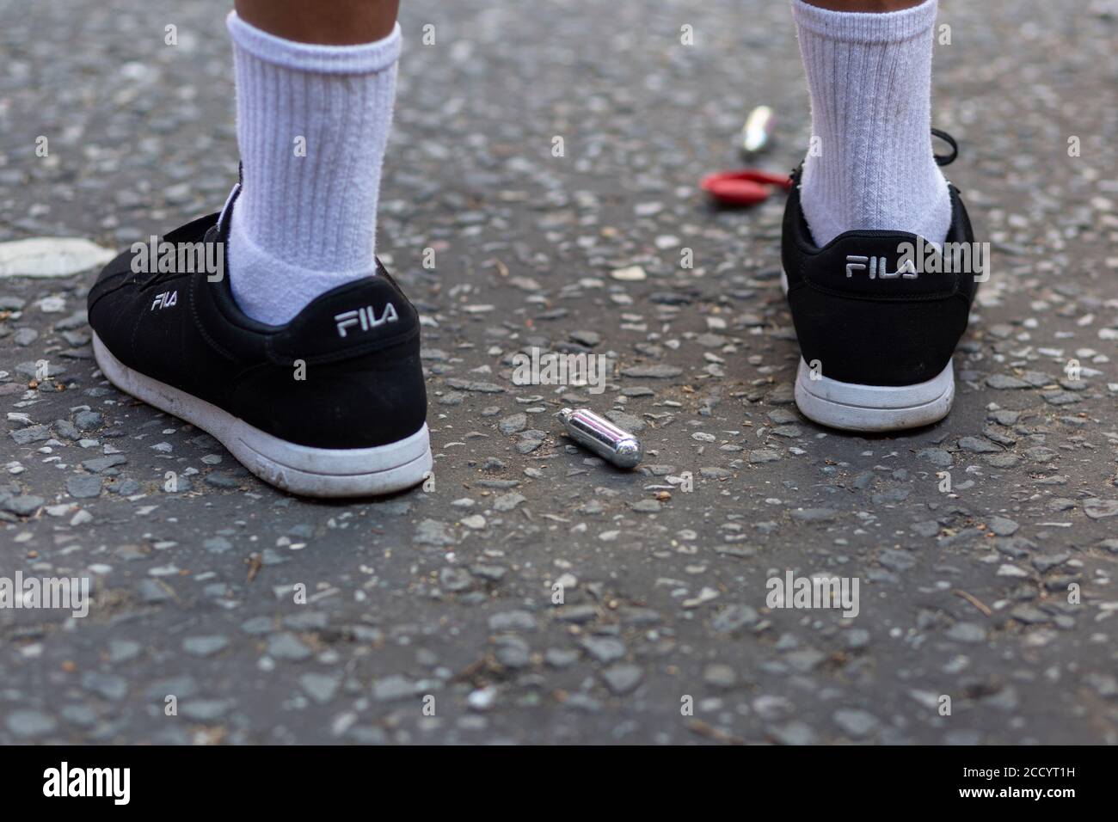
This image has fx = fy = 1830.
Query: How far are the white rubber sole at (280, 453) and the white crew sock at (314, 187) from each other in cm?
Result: 13.9
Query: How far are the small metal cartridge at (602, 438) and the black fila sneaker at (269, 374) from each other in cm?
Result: 18.5
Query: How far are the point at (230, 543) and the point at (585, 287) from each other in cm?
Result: 39.9
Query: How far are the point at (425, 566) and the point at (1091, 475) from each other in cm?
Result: 36.9
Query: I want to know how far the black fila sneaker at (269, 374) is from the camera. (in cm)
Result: 94.5
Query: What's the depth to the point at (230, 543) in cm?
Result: 92.0
